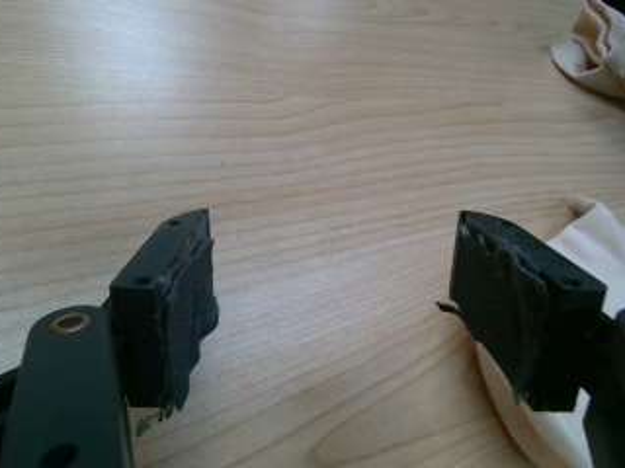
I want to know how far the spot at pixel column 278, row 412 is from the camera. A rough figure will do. Its depth is about 11 centimeters.
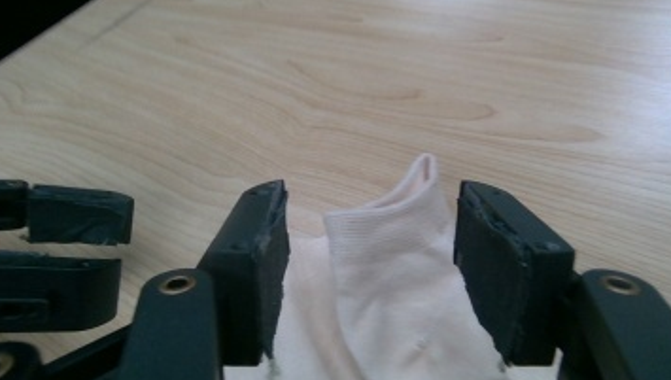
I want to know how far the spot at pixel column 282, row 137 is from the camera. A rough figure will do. Its depth is about 23 centimeters.
